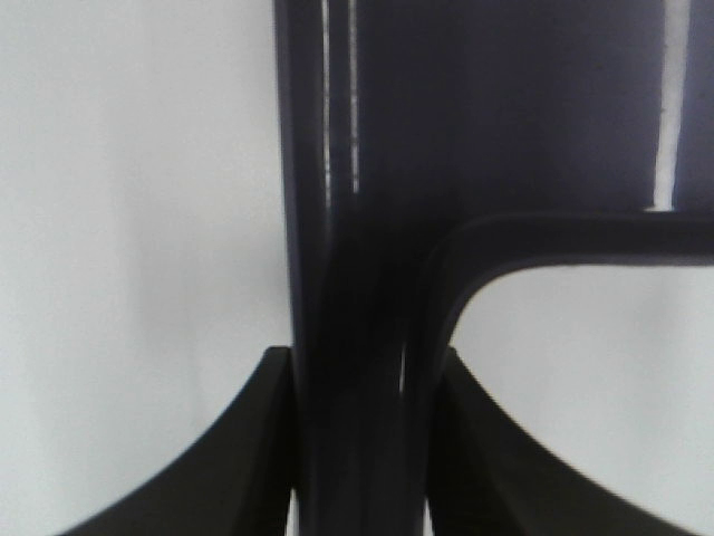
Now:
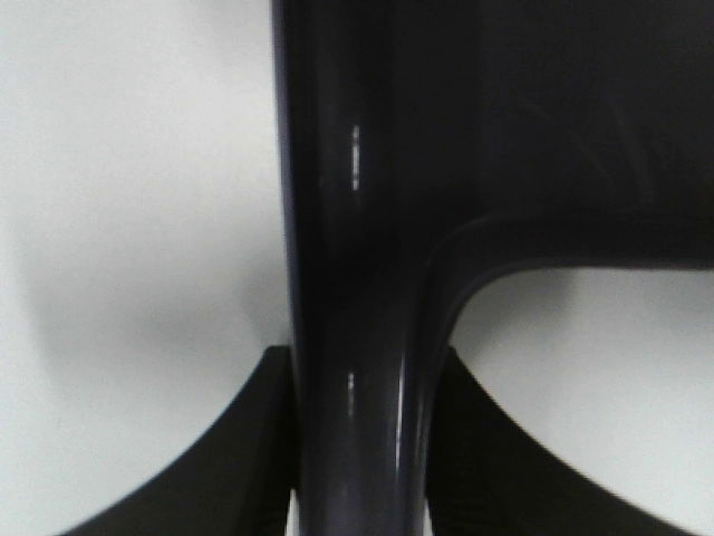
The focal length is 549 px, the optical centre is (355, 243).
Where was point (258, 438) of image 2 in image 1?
on the gripper
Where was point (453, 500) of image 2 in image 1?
on the gripper
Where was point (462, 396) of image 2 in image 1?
on the gripper
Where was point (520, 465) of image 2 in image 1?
on the gripper
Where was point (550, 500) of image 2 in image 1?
on the gripper
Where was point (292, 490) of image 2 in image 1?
on the gripper
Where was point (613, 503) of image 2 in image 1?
on the gripper
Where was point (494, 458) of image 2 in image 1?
on the gripper
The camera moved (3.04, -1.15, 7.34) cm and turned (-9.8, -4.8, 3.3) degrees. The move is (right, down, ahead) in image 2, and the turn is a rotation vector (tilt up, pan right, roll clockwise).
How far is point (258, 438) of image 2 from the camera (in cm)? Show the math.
In image 1: it moves with the camera, so can't triangulate
Depth by eye ≈ 8.3 cm
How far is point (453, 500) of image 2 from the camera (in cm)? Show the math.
In image 1: it moves with the camera, so can't triangulate
Depth by eye ≈ 8.8 cm
